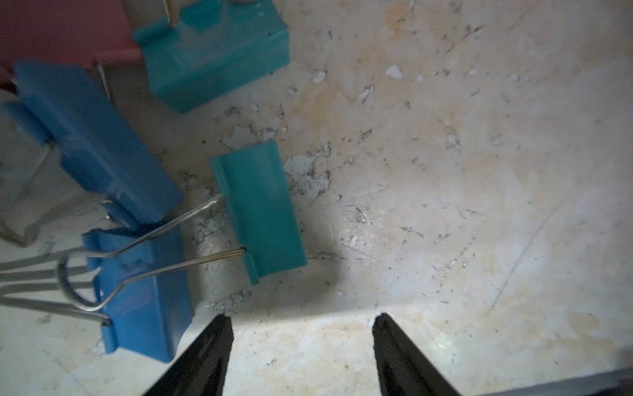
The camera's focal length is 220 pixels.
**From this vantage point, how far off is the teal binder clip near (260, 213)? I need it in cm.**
9.5 centimeters

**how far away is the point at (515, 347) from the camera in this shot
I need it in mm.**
141 millimeters

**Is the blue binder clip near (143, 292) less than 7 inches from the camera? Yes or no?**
Yes

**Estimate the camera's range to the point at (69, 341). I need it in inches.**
4.3 inches

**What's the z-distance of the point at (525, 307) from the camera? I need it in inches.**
5.3 inches

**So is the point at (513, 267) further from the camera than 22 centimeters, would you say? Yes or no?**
No

